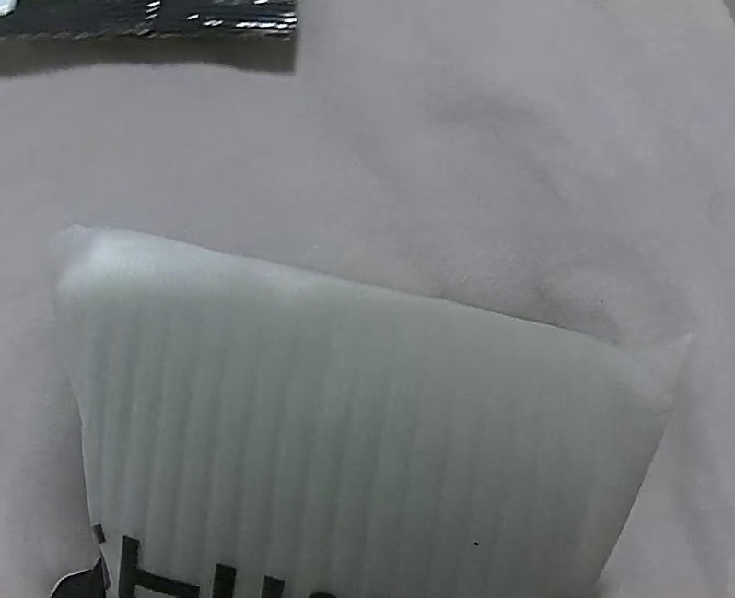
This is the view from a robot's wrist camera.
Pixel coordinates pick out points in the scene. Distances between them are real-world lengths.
point (x=335, y=216) → point (x=469, y=301) length:
3.3cm
measured depth of point (x=469, y=301):
12.0cm
point (x=87, y=143) / point (x=293, y=188) distance:
4.9cm
point (x=576, y=159) depth from viewpoint:
12.0cm
point (x=293, y=188) depth estimate:
11.7cm
camera depth of point (x=262, y=137):
11.6cm
point-to-point distance point (x=576, y=159)–point (x=262, y=137):
6.9cm
